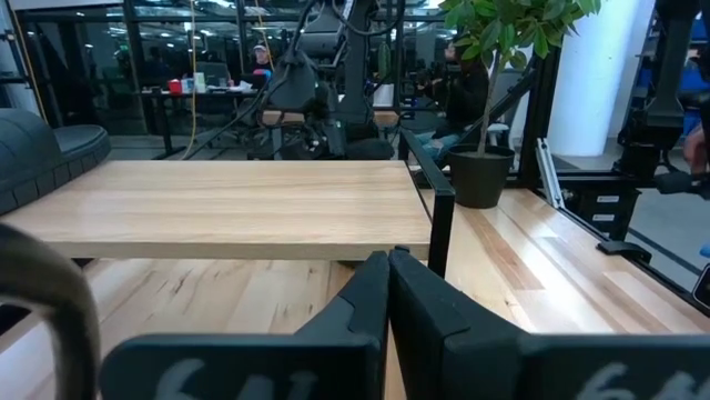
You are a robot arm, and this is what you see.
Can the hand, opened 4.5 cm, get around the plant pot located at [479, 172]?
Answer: Nope
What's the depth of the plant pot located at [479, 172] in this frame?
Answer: Its depth is about 24.4 in.
